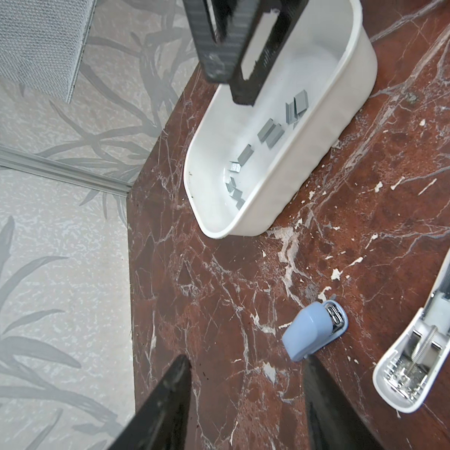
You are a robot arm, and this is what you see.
Question: To nest the small white stapler located at (440, 323) onto the small blue stapler located at (312, 330), which horizontal direction must the small white stapler located at (440, 323) move as the camera sees it: right or left?
1. right
2. left
Answer: 2

Question: Pushing the small white stapler located at (440, 323) in a straight line until it touches the small blue stapler located at (312, 330): which way does the small white stapler located at (440, 323) travel in the camera's view, right or left?
1. left
2. right
Answer: 1

